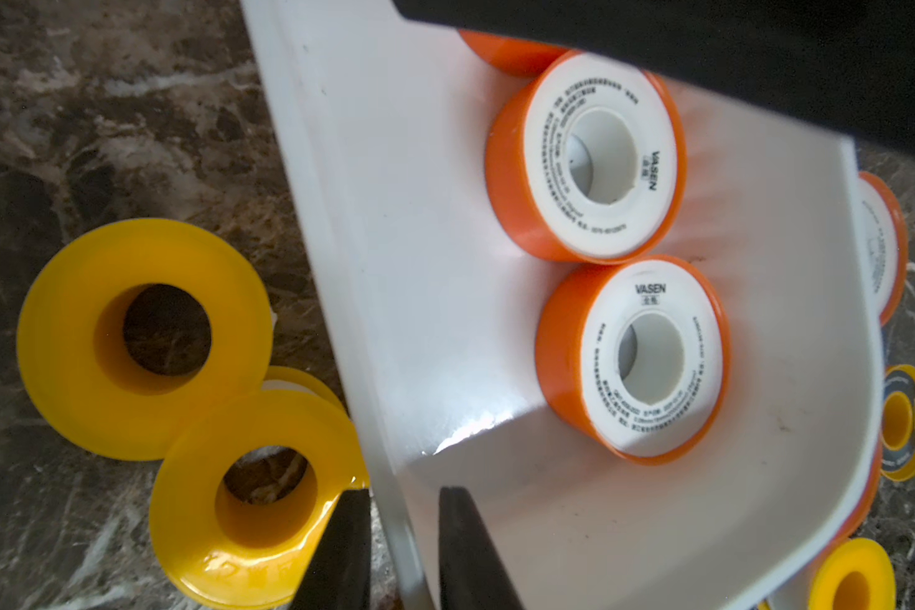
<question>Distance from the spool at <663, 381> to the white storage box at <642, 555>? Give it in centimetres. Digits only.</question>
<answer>5.9</answer>
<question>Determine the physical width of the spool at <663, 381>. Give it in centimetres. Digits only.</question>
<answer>7.6</answer>
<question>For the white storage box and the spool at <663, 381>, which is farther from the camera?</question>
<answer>spool</answer>
